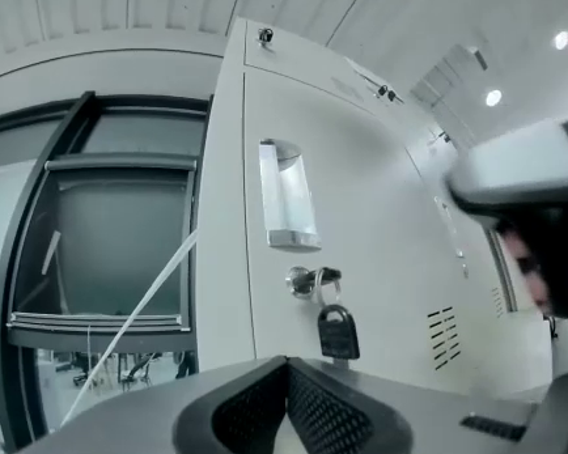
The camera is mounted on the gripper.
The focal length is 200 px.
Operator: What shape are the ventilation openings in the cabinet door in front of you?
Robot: They are narrow, elongated slots.
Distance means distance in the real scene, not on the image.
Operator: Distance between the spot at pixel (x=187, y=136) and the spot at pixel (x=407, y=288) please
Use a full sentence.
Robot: The straight-line distance between the spot at pixel (x=187, y=136) and the spot at pixel (x=407, y=288) is 1.500 meters.
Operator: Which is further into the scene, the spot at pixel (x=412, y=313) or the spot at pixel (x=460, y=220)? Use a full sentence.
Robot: Of the pair the spot at pixel (x=412, y=313) and the spot at pixel (x=460, y=220), the one farther out is the spot at pixel (x=460, y=220).
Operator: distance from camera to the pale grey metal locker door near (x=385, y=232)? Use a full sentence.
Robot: The photo places the pale grey metal locker door near (x=385, y=232) at a depth of 0.192 meters.
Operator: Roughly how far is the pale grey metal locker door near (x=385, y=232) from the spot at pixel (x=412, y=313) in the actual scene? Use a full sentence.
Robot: The 3D distance between the pale grey metal locker door near (x=385, y=232) and the spot at pixel (x=412, y=313) comes to 0.087 meters.
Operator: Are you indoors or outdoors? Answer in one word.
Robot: Indoors
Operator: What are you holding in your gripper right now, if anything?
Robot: Nothing that can be seen
